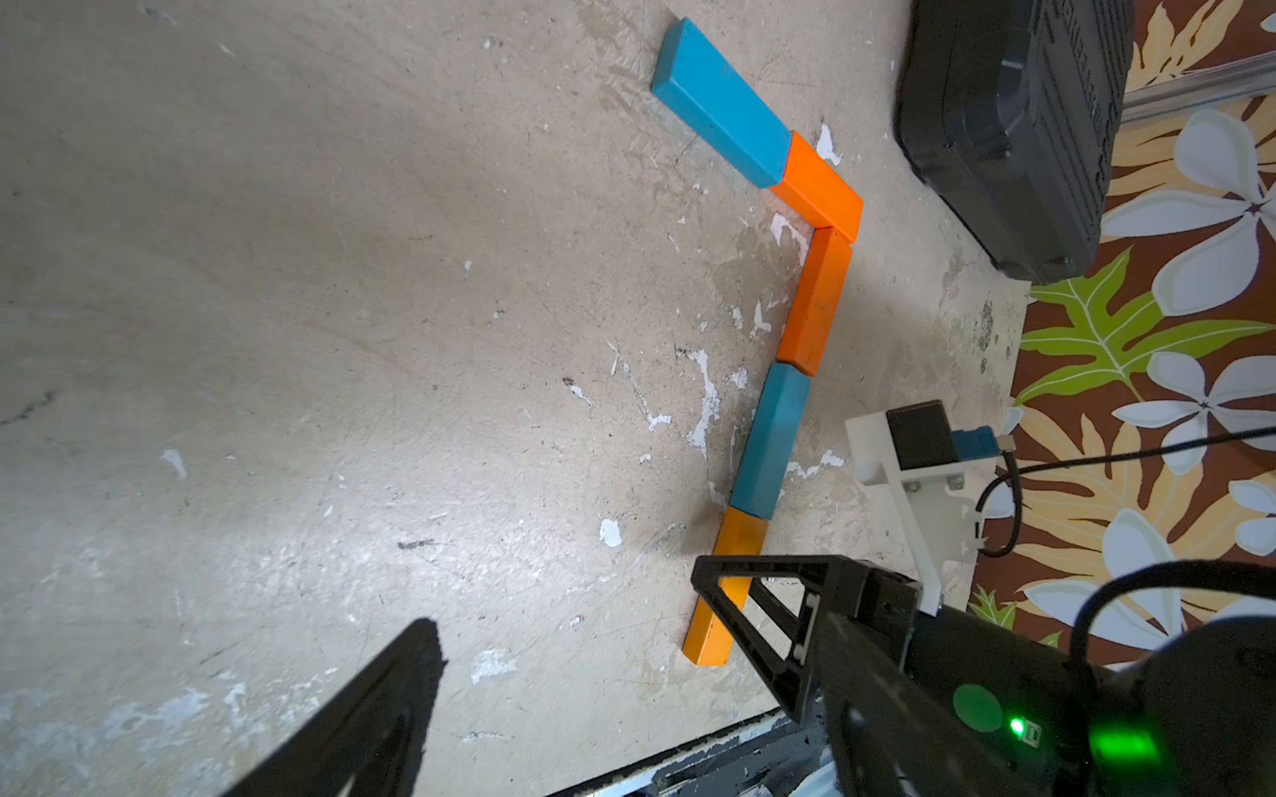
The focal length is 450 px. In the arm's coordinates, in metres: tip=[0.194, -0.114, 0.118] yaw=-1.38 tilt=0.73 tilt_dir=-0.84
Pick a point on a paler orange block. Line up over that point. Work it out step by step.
Paler orange block: at (742, 532)
Spot straight below the gripper: (467, 496)
Gap right in the image ~ 0.158 m
Gap up in the image ~ -0.052 m
Image right, in the arm's axes = (cos(yaw), sin(yaw)) = (cos(-1.38), sin(-1.38)) = (0.190, -0.982)
Image up, in the arm's axes = (-sin(yaw), cos(yaw)) = (0.982, 0.190)
Move = gap right * image right + gap up * image up = 0.158 * (0.190, -0.982) + (-0.052) * (0.982, 0.190) = (-0.021, -0.165) m
New position = tip + move = (0.194, -0.114) + (-0.021, -0.165) = (0.173, -0.279) m
Distance to move = sqrt((-0.021)**2 + (-0.165)**2) = 0.166 m
Lined up before moving (within 0.02 m)? 0.166 >= 0.02, so no
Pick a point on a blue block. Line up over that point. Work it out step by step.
Blue block: at (698, 84)
Spot straight below the gripper: (467, 496)
Gap right in the image ~ 0.107 m
Gap up in the image ~ 0.171 m
Image right, in the arm's axes = (cos(yaw), sin(yaw)) = (cos(-1.38), sin(-1.38)) = (0.190, -0.982)
Image up, in the arm's axes = (-sin(yaw), cos(yaw)) = (0.982, 0.190)
Move = gap right * image right + gap up * image up = 0.107 * (0.190, -0.982) + 0.171 * (0.982, 0.190) = (0.188, -0.073) m
New position = tip + move = (0.194, -0.114) + (0.188, -0.073) = (0.382, -0.187) m
Distance to move = sqrt(0.188**2 + (-0.073)**2) = 0.202 m
Lined up before moving (within 0.02 m)? 0.202 >= 0.02, so no
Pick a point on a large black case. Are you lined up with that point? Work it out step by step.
Large black case: at (1007, 120)
Spot straight below the gripper: (467, 496)
Gap right in the image ~ 0.348 m
Gap up in the image ~ 0.197 m
Image right, in the arm's axes = (cos(yaw), sin(yaw)) = (cos(-1.38), sin(-1.38)) = (0.190, -0.982)
Image up, in the arm's axes = (-sin(yaw), cos(yaw)) = (0.982, 0.190)
Move = gap right * image right + gap up * image up = 0.348 * (0.190, -0.982) + 0.197 * (0.982, 0.190) = (0.260, -0.304) m
New position = tip + move = (0.194, -0.114) + (0.260, -0.304) = (0.454, -0.418) m
Distance to move = sqrt(0.260**2 + (-0.304)**2) = 0.400 m
Lined up (within 0.02 m)? 0.400 >= 0.02, so no
